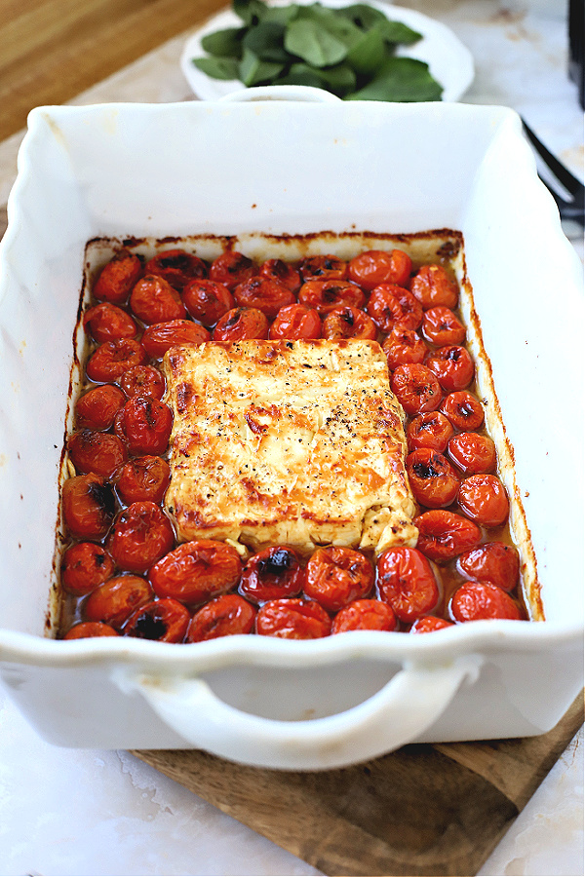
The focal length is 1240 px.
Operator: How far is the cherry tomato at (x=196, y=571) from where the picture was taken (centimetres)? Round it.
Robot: Around 48 cm
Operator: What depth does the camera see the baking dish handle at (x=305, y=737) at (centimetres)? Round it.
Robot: Around 39 cm
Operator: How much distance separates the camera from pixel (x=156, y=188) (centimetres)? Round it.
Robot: Around 59 cm
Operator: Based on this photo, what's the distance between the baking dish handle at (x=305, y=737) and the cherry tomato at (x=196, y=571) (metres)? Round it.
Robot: Around 0.11 m
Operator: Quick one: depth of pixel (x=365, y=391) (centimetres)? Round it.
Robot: Around 54 cm
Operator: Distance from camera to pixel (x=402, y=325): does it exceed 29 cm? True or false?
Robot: True
